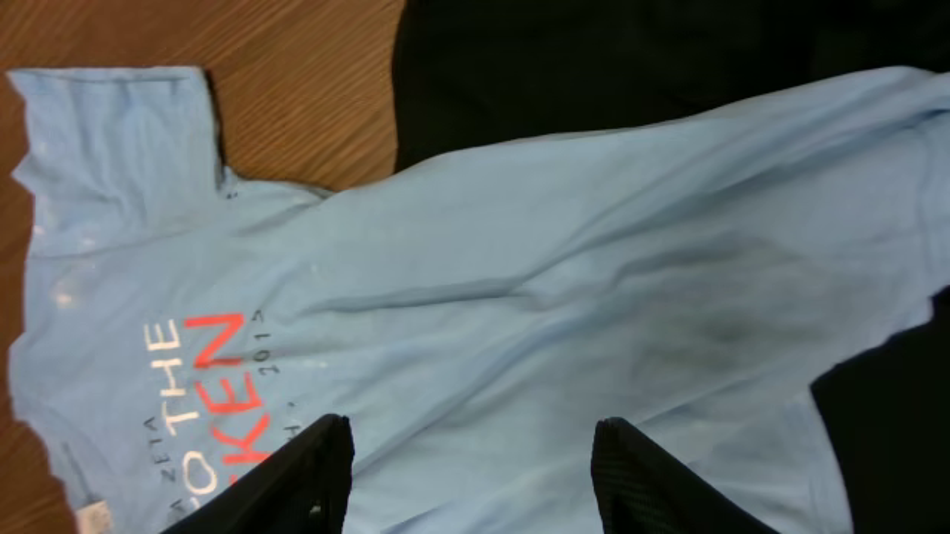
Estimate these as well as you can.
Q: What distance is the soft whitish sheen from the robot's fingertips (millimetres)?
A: About 218mm
